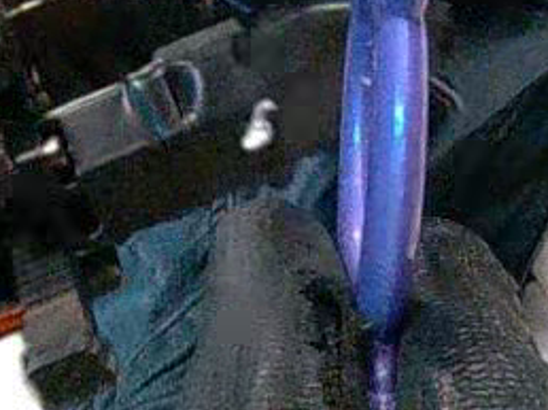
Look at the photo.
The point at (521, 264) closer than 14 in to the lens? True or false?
true
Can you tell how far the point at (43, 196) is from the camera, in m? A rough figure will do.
0.13
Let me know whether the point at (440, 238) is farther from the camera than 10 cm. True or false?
false
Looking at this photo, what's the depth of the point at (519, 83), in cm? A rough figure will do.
21
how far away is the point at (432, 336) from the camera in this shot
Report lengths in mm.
73
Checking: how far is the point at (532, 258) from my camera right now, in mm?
268
